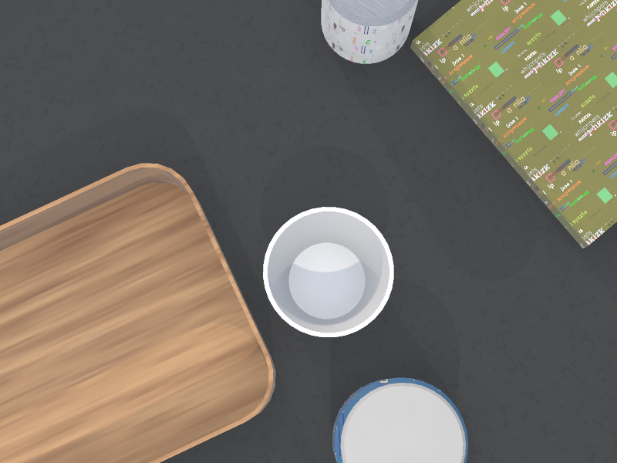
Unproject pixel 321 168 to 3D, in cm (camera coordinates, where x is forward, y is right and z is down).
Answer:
(108.9, 1.0, -4.6)

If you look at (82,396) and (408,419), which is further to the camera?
(82,396)

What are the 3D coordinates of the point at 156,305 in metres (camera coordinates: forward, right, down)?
(1.075, -0.110, 0.053)

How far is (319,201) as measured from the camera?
1.09 metres

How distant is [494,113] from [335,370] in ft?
0.71

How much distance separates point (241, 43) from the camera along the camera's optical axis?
109.8cm

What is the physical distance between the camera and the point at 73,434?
106.5 cm

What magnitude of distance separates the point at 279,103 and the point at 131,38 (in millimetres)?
120

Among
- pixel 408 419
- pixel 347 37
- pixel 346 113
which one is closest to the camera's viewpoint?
pixel 408 419

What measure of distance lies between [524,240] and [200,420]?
0.27 metres

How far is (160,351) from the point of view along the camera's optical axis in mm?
1071

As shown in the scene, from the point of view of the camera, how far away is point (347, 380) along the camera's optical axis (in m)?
1.07

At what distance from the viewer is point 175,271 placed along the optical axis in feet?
3.54

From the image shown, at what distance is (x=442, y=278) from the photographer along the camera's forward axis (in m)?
1.08

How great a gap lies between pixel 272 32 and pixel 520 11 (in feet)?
0.60

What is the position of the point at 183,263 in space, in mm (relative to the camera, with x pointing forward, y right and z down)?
(1078, -91, 23)

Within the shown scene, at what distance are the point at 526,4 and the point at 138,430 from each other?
41.5cm

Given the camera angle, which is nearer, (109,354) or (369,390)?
(369,390)

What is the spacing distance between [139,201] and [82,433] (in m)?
0.17

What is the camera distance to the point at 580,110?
1.07m

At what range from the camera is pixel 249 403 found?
3.502 ft

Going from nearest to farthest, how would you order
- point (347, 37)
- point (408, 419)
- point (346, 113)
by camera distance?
point (408, 419) → point (347, 37) → point (346, 113)

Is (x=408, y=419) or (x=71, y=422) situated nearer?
(x=408, y=419)
